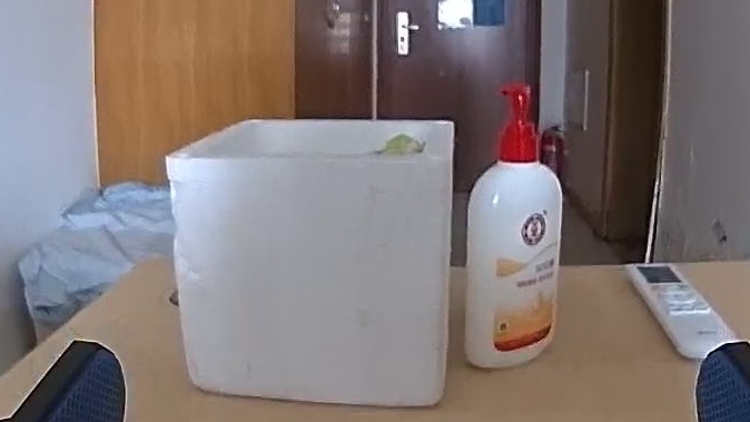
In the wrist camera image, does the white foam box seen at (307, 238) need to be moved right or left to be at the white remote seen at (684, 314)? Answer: right
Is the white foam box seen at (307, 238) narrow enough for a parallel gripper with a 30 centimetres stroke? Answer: yep
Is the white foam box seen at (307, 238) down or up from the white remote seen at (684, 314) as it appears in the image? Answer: up
